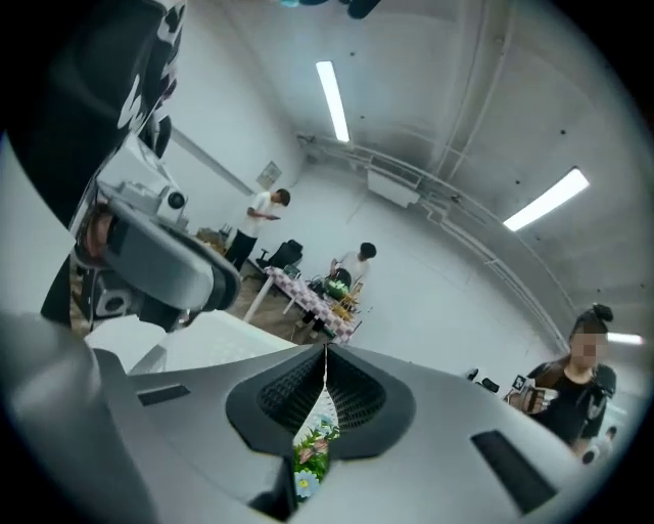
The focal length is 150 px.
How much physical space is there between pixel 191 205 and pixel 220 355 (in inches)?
114.35

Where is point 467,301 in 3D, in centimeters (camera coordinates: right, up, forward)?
(264.0, -67.7, 222.9)

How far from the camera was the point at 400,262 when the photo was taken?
2.694m

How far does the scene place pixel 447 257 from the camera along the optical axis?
8.027 feet

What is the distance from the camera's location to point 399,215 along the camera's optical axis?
2795mm

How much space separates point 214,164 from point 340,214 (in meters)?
2.540

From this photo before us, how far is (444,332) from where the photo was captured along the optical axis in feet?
7.525

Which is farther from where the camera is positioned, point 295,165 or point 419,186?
point 295,165

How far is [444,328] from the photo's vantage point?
2.305m

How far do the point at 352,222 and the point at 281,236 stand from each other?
161.8 centimetres

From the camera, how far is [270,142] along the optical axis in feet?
8.001

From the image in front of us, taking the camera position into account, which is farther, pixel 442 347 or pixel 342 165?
pixel 342 165

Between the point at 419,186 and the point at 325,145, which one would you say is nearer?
the point at 419,186

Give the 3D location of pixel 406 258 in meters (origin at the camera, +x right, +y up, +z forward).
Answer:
(1.495, 0.123, 2.670)

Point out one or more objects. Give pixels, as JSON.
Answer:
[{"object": "flowers", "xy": [309, 455]}]

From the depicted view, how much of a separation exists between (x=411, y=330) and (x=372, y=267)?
1372 mm

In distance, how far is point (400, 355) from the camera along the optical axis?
97.25 inches

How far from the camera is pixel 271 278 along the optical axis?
1.547 metres
